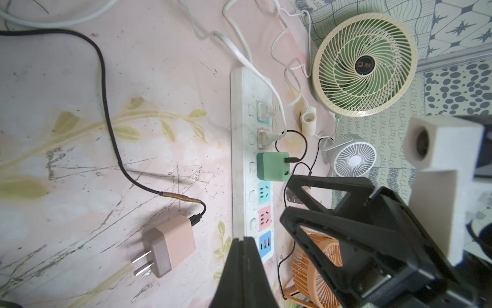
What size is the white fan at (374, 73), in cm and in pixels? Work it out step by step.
Actual size ≈ 23.9 cm
Edges: (329, 33), (400, 96)
Size in the image = √((400 - 329)² + (96 - 33)²) = 95 px
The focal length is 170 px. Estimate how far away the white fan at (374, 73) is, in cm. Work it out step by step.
Depth = focal length × actual size / size in the image = 170 × 23.9 / 95 = 42.8 cm
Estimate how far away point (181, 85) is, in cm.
21.9
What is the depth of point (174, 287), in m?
0.211
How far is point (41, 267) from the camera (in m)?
0.136
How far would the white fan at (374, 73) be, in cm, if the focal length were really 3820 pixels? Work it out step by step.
Depth = focal length × actual size / size in the image = 3820 × 23.9 / 95 = 961.0 cm
